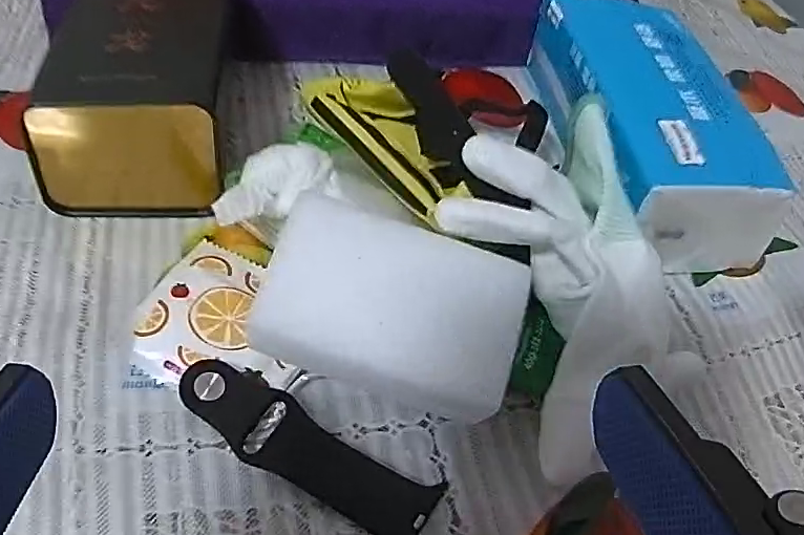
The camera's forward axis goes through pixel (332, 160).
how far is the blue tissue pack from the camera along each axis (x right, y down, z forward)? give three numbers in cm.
(15.4, -0.1, 22.9)
